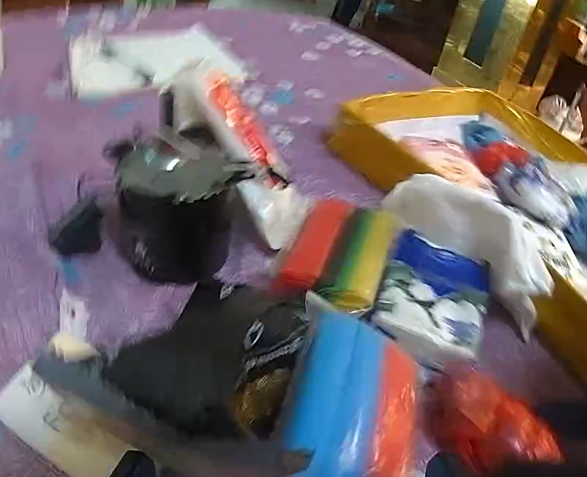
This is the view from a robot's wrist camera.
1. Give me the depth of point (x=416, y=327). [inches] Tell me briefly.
I'd say 7.8 inches.
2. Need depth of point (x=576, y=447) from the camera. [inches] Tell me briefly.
Around 6.8 inches.
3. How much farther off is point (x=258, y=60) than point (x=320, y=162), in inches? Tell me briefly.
7.0 inches.
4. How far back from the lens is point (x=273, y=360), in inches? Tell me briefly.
I'd estimate 6.0 inches.
